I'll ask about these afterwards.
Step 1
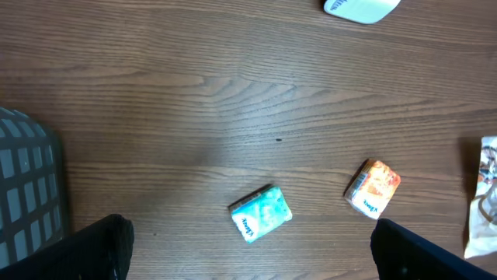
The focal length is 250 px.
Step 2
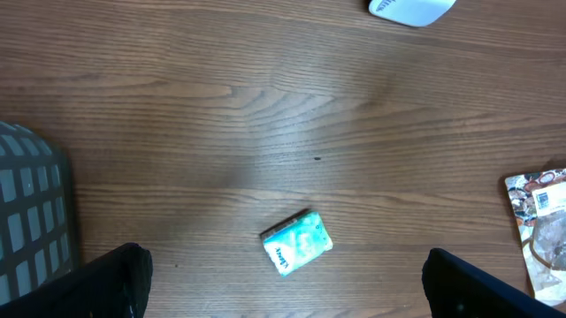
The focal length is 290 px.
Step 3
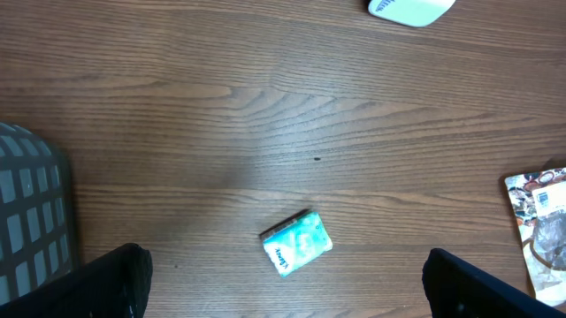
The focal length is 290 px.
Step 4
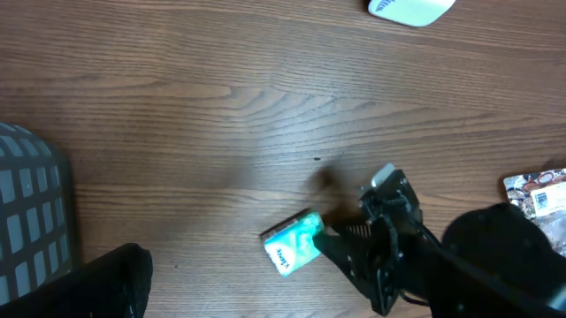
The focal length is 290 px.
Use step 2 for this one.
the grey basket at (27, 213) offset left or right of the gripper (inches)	7.9 left
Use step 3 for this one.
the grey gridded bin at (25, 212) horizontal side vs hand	left
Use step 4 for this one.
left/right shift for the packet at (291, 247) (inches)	0.4 right
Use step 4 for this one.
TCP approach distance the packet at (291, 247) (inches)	7.4
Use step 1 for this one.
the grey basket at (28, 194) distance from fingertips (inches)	9.4
